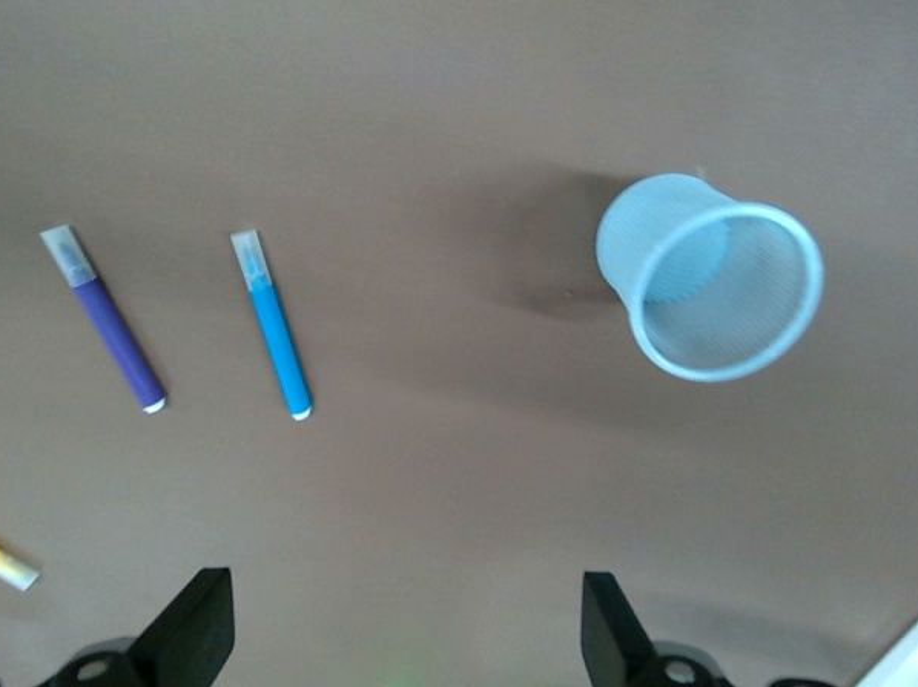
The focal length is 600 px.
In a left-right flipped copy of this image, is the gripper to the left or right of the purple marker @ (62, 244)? Left
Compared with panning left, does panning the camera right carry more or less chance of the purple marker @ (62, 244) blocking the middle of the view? Less
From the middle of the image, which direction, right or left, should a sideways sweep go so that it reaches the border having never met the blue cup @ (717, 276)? Left
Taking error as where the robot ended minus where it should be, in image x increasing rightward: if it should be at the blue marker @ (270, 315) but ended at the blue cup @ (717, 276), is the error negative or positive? Positive
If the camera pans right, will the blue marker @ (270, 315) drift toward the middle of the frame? No
